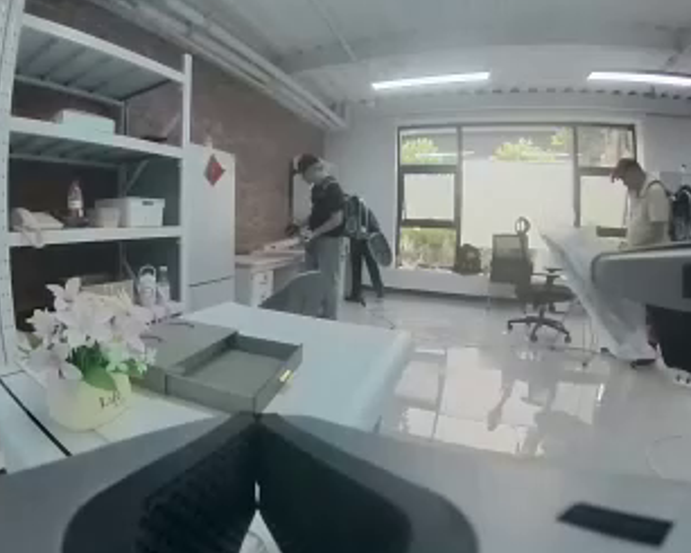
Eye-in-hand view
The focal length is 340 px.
### Find the depth of the spot at pixel (287,82). Report lengths in meters. Format: JSON
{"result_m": 3.06}

### depth of the spot at pixel (448,14) relative to the spot at pixel (263,373), how much more
Report lengths in meters. Format: JSON
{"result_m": 2.00}

### how far is it the spot at pixel (366,141) to the spot at pixel (263,373)
Report lengths in meters. Format: JSON
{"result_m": 4.96}

